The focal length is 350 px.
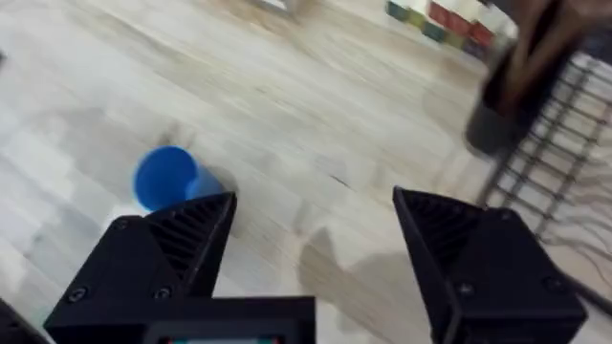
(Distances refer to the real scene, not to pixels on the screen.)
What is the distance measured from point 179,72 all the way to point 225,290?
1.081 ft

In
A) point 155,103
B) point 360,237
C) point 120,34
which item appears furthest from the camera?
point 120,34

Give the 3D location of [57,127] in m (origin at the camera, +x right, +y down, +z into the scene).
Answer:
(-0.390, -0.061, 0.539)

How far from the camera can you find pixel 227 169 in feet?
1.60

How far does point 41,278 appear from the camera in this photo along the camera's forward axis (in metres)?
0.48

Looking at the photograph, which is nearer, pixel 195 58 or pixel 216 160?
pixel 216 160

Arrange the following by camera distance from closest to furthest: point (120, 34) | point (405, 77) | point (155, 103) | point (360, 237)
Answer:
1. point (360, 237)
2. point (405, 77)
3. point (155, 103)
4. point (120, 34)

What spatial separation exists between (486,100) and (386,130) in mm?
135

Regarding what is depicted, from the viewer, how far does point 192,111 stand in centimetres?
51.7

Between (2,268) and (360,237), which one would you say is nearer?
(360,237)

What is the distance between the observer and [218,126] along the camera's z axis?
1.656 ft

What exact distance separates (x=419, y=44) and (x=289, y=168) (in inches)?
10.08

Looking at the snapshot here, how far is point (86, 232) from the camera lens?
0.49 metres

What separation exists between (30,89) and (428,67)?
24.53 inches

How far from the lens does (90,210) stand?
49.8 cm

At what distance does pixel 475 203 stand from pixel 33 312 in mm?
601

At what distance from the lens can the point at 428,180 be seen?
1.472 ft

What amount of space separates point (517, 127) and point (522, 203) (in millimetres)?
145

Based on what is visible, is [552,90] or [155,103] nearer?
[552,90]

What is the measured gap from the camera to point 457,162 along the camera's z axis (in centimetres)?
45.0

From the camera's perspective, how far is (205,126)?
508mm

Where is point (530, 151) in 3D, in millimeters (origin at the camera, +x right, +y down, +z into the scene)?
(279, -20, 442)

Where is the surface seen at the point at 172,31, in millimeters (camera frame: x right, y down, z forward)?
(-220, -218, 558)
